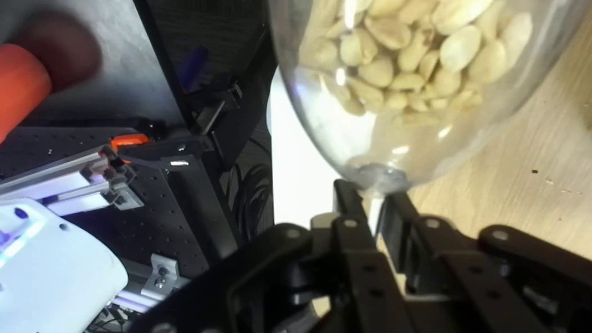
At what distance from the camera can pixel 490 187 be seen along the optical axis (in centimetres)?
37.1

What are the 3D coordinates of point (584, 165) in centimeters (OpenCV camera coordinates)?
(23.8, -0.1, 33.4)

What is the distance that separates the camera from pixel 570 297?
102mm

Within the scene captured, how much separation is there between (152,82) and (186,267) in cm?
26.4

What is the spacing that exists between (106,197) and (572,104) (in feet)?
1.336

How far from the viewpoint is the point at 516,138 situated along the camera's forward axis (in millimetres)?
335

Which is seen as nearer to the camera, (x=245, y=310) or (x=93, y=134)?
(x=245, y=310)

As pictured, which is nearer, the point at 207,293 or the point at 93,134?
the point at 207,293

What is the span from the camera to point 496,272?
3.80 inches

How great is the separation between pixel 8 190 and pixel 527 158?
51.4 cm

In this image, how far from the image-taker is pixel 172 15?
1235 mm

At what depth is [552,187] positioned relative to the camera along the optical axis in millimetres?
355

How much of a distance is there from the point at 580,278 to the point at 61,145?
45.5 centimetres

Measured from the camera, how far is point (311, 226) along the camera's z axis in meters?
0.137

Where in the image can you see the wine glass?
[386,144]

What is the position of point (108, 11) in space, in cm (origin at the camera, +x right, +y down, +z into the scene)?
(-14.8, -12.3, 32.0)

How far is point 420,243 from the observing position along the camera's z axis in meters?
0.120

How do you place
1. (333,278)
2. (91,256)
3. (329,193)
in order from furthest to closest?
(91,256) > (329,193) > (333,278)
